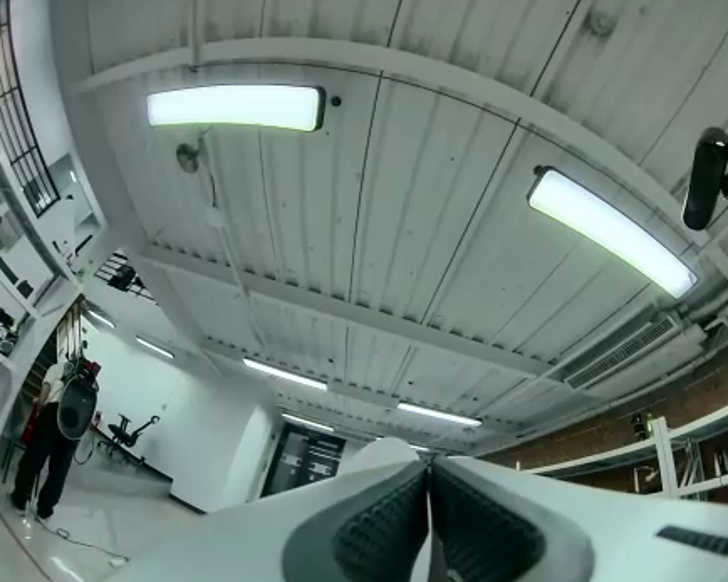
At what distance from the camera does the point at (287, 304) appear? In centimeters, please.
250.2 centimeters

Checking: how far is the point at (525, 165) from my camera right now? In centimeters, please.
120.0 centimeters

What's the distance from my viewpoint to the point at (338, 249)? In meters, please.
2.129 meters

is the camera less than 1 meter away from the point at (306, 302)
no

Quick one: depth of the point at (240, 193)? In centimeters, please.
201.8 centimeters

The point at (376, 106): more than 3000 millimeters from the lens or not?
no

